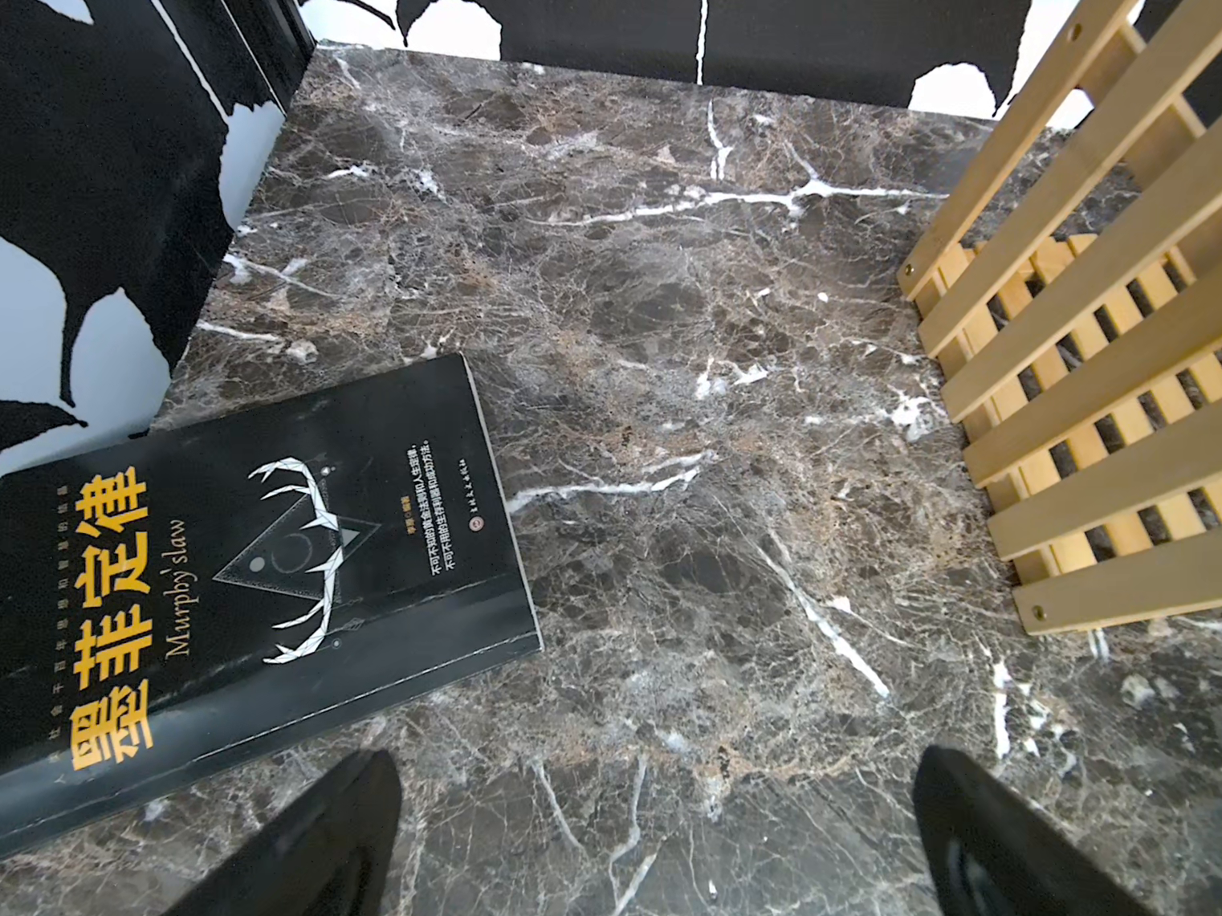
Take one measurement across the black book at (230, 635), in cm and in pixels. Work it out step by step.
Real span ≈ 14.7 cm
Edges: (172, 431), (264, 753)
Span in pixels = √((264 − 172)² + (753 − 431)²) = 335 px
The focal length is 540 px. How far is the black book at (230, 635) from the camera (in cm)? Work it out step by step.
Depth = focal length × real span ÷ span in pixels = 540 × 14.7 ÷ 335 = 23.7 cm
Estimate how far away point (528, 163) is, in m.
0.355
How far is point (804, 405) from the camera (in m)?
0.303
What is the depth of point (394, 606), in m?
0.232
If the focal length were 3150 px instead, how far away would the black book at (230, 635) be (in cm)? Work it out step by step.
Depth = focal length × real span ÷ span in pixels = 3150 × 14.7 ÷ 335 = 138.2 cm
